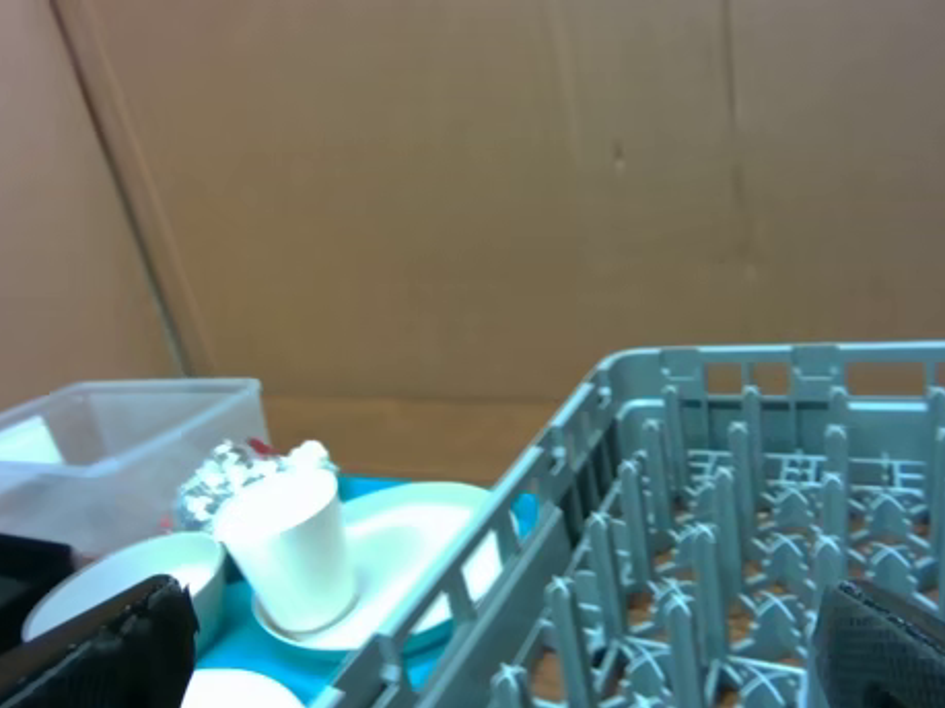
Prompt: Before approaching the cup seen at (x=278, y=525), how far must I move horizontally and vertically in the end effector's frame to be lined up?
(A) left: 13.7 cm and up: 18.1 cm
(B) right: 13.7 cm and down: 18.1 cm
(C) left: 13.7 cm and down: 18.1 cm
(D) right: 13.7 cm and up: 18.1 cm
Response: C

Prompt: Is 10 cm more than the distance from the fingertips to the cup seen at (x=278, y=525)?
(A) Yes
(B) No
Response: B

